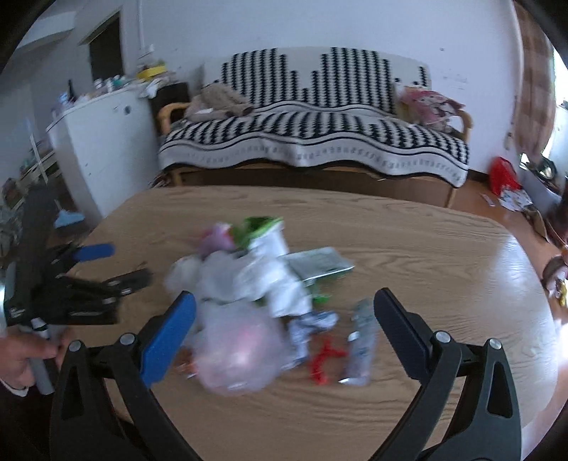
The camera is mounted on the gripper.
**Between the spot at [143, 122] and the spot at [190, 99], how far is it (mm)? Roughly is fine.**
427 mm

**Distance of the flat foil pack at [320, 264] from the lens (mm)? Roughly is fine. If it isn't there, say skip.**
287 mm

**Give me the direct distance from the spot at [300, 327] to the spot at [208, 326]. In mm, please. Roughly is fine.**
106 mm

